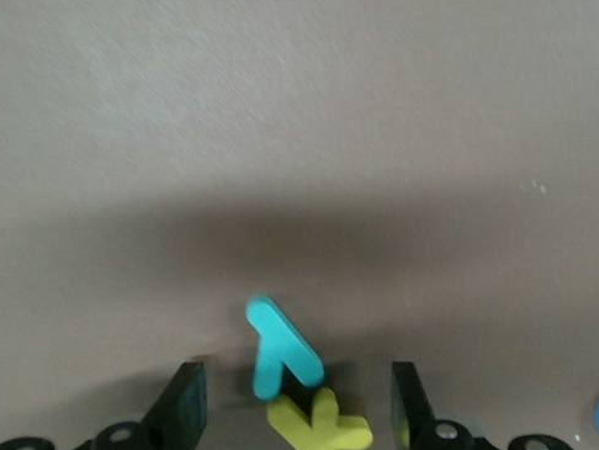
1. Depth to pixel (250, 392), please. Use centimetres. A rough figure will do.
Approximately 16 centimetres
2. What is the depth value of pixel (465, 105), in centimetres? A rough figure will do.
Approximately 16 centimetres
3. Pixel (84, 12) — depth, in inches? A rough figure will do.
Approximately 6 inches
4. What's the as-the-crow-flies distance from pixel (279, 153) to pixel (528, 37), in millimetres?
Approximately 95 millimetres
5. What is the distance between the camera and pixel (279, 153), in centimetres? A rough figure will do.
Approximately 15 centimetres
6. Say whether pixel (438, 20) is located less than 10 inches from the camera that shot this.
Yes
